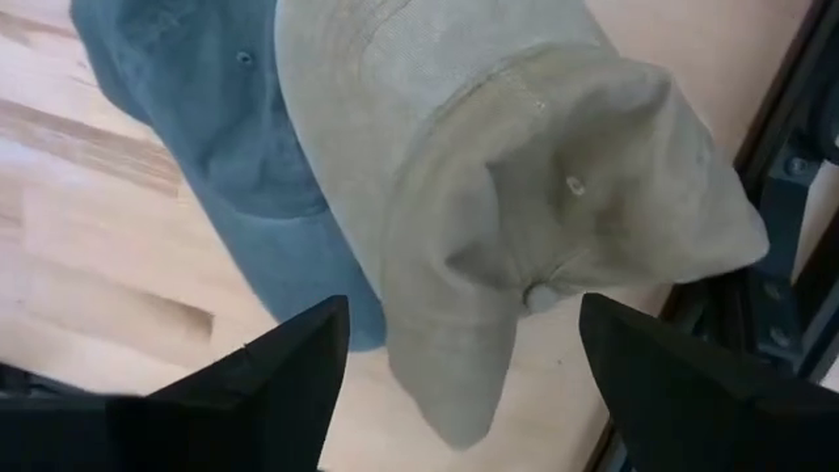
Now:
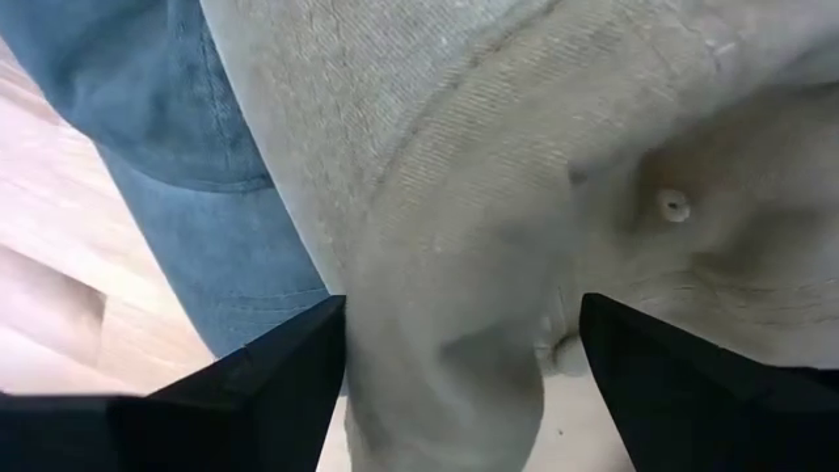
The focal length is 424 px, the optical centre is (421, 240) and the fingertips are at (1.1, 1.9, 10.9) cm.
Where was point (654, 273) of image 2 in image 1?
[580, 233]
